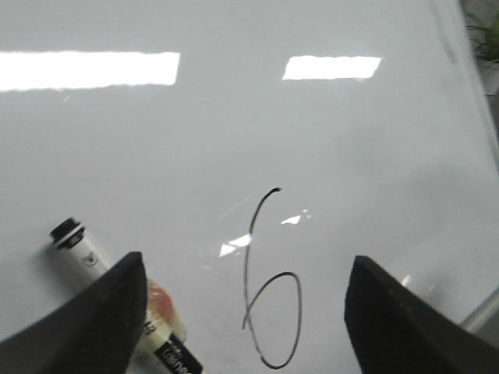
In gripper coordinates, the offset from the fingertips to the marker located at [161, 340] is 0.044 m to the left, 0.079 m down and 0.059 m forward.
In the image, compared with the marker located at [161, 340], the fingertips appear higher.
